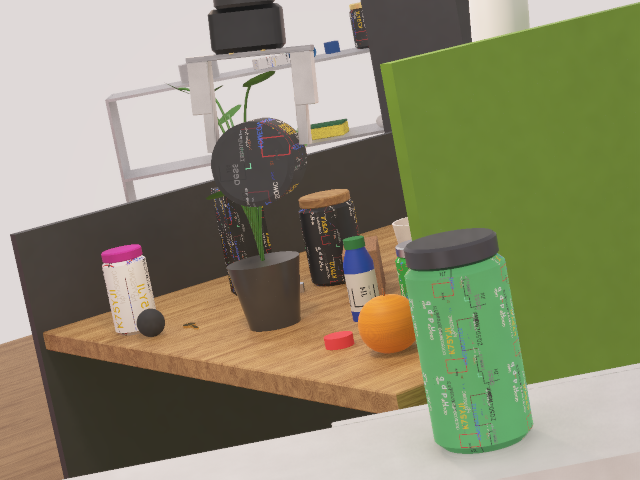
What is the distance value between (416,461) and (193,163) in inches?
130.06

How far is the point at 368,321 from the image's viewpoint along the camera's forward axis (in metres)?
2.10

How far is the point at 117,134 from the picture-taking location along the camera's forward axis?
4362 mm

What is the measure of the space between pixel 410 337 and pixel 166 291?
2.701 ft

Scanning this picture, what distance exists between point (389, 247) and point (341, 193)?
28.2 centimetres

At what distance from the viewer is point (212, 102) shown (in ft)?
5.75

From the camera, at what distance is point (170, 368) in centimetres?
237.8

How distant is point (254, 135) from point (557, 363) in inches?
18.56

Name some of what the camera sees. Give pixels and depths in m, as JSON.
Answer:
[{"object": "ball", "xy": [150, 322], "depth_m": 2.488}, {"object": "jar", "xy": [258, 162], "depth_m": 1.710}]

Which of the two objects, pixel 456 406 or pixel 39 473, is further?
pixel 39 473

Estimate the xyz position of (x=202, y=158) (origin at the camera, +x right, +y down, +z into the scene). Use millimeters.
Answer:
(-314, -218, 4471)

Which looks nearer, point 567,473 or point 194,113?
point 567,473

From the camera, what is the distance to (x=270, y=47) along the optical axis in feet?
5.67

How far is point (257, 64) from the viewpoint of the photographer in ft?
14.21

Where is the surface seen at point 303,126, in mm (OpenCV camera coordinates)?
(-17, -118, 1736)

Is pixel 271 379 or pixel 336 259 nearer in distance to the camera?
pixel 271 379

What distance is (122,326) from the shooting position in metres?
2.55

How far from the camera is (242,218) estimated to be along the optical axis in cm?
263.5
